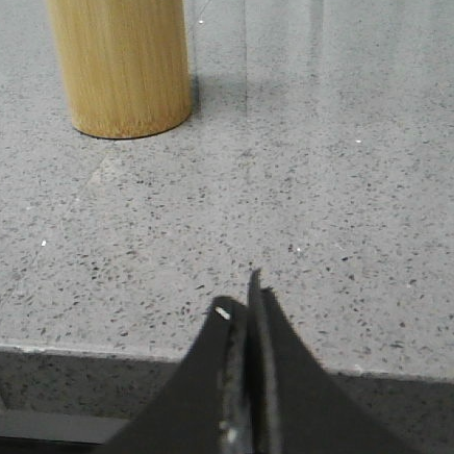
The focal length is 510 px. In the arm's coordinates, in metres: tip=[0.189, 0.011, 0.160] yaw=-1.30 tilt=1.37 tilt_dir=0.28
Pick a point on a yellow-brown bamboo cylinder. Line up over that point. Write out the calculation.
Yellow-brown bamboo cylinder: pixel (115, 4)
Spot straight below the gripper: below the image
Offset right in the image ≈ -0.066 m
Offset up in the image ≈ 0.204 m
Image right, in the arm's axes = (cos(yaw), sin(yaw)) = (cos(-1.30), sin(-1.30)) = (0.267, -0.964)
Image up, in the arm's axes = (-sin(yaw), cos(yaw)) = (0.964, 0.267)
Move = offset right × image right + offset up × image up = -0.066 × (0.267, -0.964) + 0.204 × (0.964, 0.267) = (0.179, 0.118) m
New position = tip + move = (0.189, 0.011) + (0.179, 0.118) = (0.368, 0.129) m
Length of the move = √(0.179² + 0.118²) = 0.214 m
Already lined up (within 0.02 m)? 0.214 ≥ 0.02, so no
